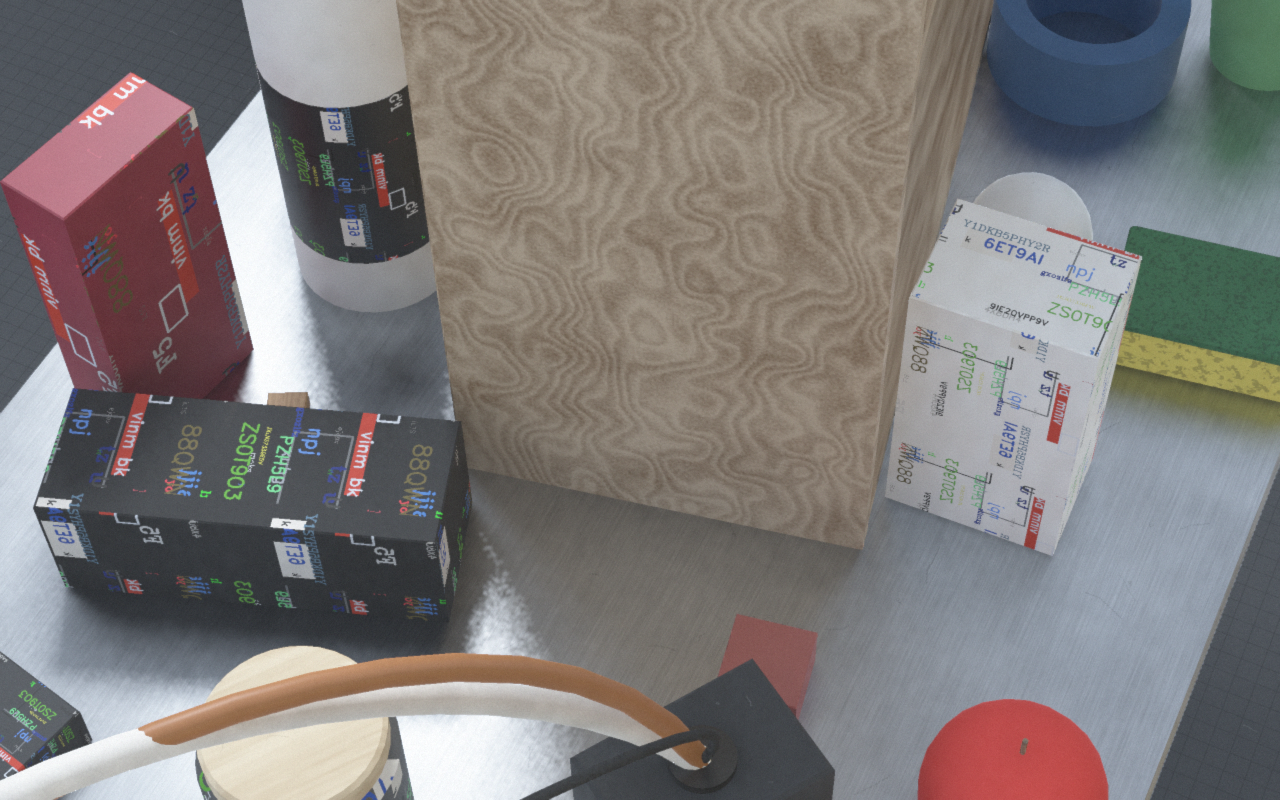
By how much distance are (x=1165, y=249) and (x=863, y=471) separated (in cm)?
23.3

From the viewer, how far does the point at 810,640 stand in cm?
105.5

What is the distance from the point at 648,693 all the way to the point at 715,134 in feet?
0.963

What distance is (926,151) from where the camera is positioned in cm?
125.5

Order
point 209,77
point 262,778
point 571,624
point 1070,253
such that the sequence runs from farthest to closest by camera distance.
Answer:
point 209,77
point 571,624
point 1070,253
point 262,778

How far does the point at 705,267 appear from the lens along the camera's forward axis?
97.5 centimetres

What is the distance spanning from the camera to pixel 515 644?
1086 mm

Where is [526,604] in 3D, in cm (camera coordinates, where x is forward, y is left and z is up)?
(110.0, 5.5, -9.9)

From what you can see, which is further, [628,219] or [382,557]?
[382,557]

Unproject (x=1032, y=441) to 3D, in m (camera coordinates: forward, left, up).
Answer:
(1.048, -0.180, -0.019)

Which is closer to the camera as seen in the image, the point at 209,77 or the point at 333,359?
the point at 333,359

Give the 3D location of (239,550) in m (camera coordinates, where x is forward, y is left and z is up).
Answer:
(1.063, 0.187, -0.070)

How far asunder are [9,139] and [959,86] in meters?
1.147

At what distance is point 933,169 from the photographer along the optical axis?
1.247 metres

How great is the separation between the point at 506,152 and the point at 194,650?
306 mm

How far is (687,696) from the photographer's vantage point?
96.5cm

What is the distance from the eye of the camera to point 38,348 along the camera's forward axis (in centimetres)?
198.2

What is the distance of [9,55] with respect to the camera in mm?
2199

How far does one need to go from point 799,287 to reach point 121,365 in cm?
34.6

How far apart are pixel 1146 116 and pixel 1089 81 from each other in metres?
0.052

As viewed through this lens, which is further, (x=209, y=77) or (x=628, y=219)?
(x=209, y=77)

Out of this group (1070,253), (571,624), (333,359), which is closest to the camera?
(1070,253)

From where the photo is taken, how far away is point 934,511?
44.24 inches
